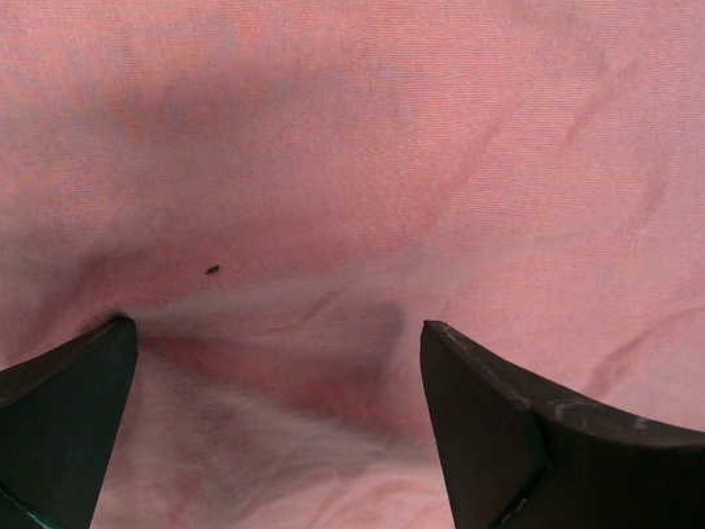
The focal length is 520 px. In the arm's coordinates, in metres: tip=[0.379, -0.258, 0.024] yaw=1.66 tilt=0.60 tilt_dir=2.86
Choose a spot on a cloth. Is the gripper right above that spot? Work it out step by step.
Cloth: pixel (473, 143)
Where the gripper would land: (267, 316)
Error right in the picture ~ 0.062 m
Error up in the picture ~ 0.051 m
Picture right, in the arm's axes = (cos(yaw), sin(yaw)) = (cos(1.66), sin(1.66)) = (-0.089, 0.996)
Picture up, in the arm's axes = (-sin(yaw), cos(yaw)) = (-0.996, -0.089)
Move = error right * picture right + error up * picture up = 0.062 * (-0.089, 0.996) + 0.051 * (-0.996, -0.089) = (-0.056, 0.057) m
Target = tip + move = (0.379, -0.258) + (-0.056, 0.057) = (0.323, -0.201) m
Length of the move = sqrt((-0.056)**2 + 0.057**2) = 0.080 m
Lined up (within 0.02 m)? 0.080 >= 0.02, so no
